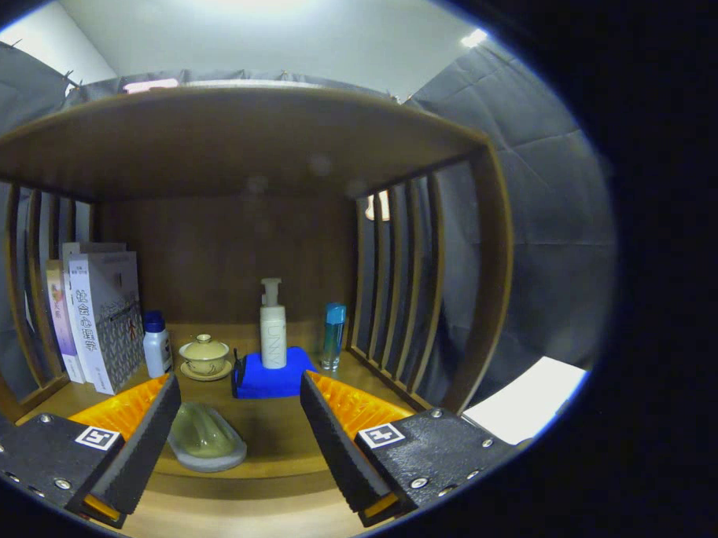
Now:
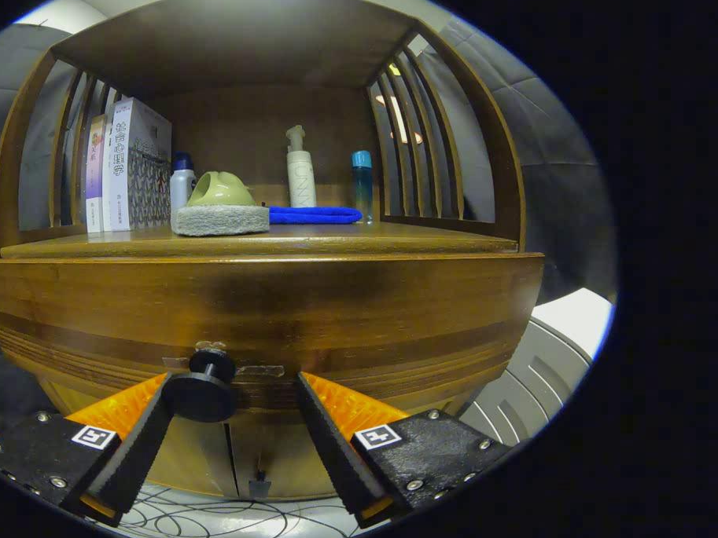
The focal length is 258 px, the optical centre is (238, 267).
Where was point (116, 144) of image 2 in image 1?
[81, 317]
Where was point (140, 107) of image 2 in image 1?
[97, 261]
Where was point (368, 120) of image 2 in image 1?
[350, 240]
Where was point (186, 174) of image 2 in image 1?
[159, 338]
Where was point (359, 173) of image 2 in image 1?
[332, 328]
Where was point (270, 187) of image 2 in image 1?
[242, 327]
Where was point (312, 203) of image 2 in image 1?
[282, 360]
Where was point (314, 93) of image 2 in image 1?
[296, 210]
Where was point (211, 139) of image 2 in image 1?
[180, 269]
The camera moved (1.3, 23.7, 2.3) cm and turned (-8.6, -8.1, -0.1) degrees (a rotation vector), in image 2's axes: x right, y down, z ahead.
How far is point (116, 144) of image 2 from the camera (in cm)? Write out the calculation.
Same point in image 1: (81, 317)
Lens distortion: too large to triangulate
Estimated depth ≈ 31.0 cm
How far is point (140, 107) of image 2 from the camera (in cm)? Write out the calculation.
Same point in image 1: (97, 261)
Lens distortion: too large to triangulate
Estimated depth ≈ 31.8 cm
